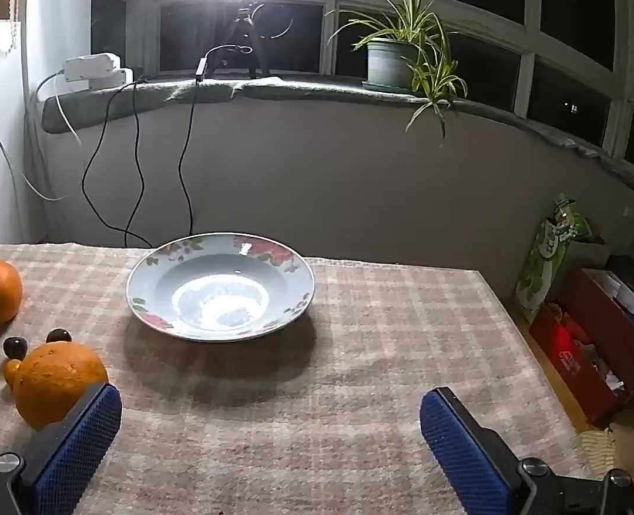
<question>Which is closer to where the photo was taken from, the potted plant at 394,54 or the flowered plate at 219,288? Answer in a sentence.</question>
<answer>Comparing how far the potted plant at 394,54 and the flowered plate at 219,288 are from the camera, the nearer is the flowered plate.</answer>
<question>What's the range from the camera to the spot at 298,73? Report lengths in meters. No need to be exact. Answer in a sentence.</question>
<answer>The distance between the lens and the spot at 298,73 is 1.28 m.</answer>
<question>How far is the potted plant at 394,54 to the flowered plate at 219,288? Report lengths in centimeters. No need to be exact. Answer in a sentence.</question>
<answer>Going straight from the potted plant at 394,54 to the flowered plate at 219,288 covers 57 cm.</answer>
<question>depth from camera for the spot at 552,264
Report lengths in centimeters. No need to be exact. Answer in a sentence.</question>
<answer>The camera is separated from the spot at 552,264 by 72 cm.</answer>
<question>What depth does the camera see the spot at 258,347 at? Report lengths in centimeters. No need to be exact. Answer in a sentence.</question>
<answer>The distance between the lens and the spot at 258,347 is 30 cm.</answer>
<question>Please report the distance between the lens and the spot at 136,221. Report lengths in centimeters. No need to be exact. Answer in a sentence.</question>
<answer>In camera coordinates, the spot at 136,221 has a depth of 69 cm.</answer>
